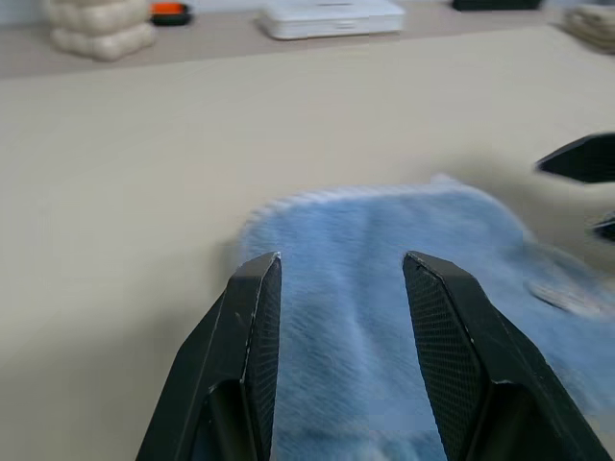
[request] For point (477,298) and point (313,31), which is farther from the camera? Answer in JSON.
[reply] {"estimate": "point (313,31)"}
[request] Under 4cm from the camera, point (224,375)? Answer in JSON.
[reply] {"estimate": false}
[request] I want to know how far point (224,375) is from point (359,244). Report lengths in centimeters. Answer in JSON.
[reply] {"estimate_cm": 12.4}
[request] 9cm: is point (204,285) farther than that from the camera? Answer in JSON.
[reply] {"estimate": true}
[request] What's the distance to point (359,244) from the camera position? Report lengths in centimeters. Answer in JSON.
[reply] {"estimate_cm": 17.7}
[request] Is point (532,299) in front of point (479,314), as seen from the camera? Answer in JSON.
[reply] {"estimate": false}
[request] distance from point (204,285) to point (477,298)? Report lengths in centimeters. Answer in JSON.
[reply] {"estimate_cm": 13.1}
[request] Point (532,299) and point (313,31): distance? Report lengths in centimeters. Answer in JSON.
[reply] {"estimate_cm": 43.5}
